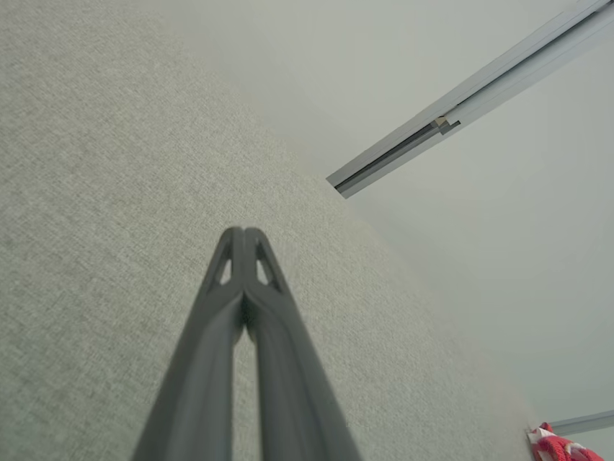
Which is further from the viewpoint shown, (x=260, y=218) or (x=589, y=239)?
(x=589, y=239)

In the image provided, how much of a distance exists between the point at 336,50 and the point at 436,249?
19.36 inches

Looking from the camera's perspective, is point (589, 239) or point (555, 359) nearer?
point (589, 239)

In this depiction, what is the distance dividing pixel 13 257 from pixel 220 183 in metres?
0.139

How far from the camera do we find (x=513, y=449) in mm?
418

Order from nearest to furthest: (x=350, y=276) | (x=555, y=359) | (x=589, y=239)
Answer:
(x=350, y=276), (x=589, y=239), (x=555, y=359)

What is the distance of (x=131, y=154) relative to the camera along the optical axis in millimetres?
191

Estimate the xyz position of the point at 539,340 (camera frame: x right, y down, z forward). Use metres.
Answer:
(0.593, 0.283, 0.991)

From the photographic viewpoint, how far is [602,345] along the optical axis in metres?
0.975

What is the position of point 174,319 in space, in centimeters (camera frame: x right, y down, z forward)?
(-6.4, 4.3, 16.3)

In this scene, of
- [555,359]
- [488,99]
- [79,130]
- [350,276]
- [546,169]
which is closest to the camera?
[79,130]

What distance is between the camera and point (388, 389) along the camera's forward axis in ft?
0.898

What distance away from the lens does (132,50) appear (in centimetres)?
24.6

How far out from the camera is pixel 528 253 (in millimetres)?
834

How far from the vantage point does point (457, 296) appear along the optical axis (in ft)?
3.045

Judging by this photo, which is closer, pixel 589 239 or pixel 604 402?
pixel 589 239

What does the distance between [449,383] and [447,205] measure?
0.483m

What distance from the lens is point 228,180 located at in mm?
251

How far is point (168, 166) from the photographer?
21.0 centimetres

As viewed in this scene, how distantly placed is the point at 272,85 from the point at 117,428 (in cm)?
62.0

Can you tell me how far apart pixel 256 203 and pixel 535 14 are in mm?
580

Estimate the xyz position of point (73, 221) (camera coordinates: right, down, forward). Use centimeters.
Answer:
(-10.6, -0.4, 14.6)

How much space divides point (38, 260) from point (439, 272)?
2.859ft
